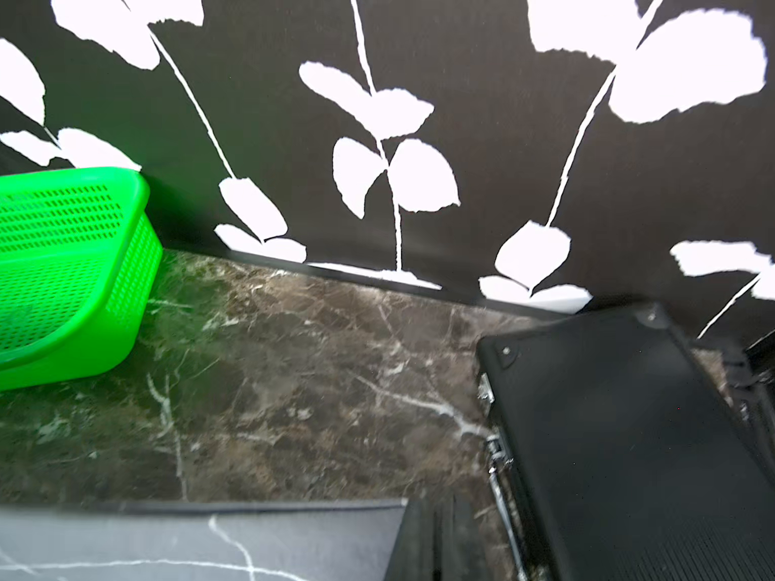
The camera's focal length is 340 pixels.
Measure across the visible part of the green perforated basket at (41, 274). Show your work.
Real size ≈ 24.4 cm
Edges: (45, 172), (61, 380)
Apparent size = sqrt((61 - 45)^2 + (380 - 172)^2) = 209 px
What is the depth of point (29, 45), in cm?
31.9
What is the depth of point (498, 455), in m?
0.30
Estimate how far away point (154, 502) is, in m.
0.32
